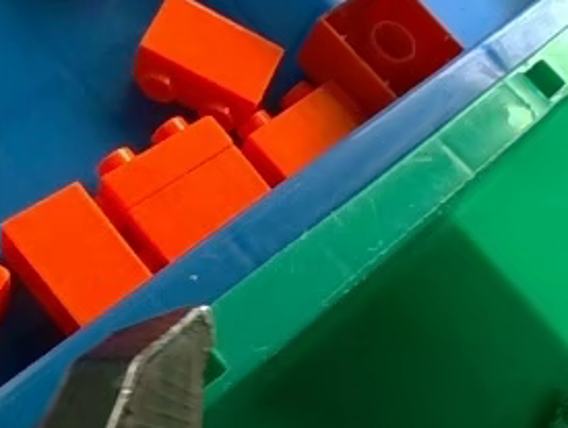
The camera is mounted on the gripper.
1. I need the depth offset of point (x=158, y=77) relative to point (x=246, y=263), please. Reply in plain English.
Around 7.3 cm deeper.
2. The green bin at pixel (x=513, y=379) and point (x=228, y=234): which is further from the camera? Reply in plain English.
The green bin at pixel (x=513, y=379), by depth.
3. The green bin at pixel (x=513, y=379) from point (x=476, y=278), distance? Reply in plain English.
That's roughly 2.7 cm.
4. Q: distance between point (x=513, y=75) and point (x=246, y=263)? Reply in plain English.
About 6.6 cm apart.
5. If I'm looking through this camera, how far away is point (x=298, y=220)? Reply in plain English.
Maybe 12.7 cm.
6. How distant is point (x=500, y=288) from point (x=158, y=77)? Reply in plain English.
Around 9.8 cm, point to point.
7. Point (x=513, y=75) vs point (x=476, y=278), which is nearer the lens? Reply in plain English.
Going with point (x=513, y=75).
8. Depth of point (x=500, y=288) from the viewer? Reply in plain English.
Looks like 20.3 cm.
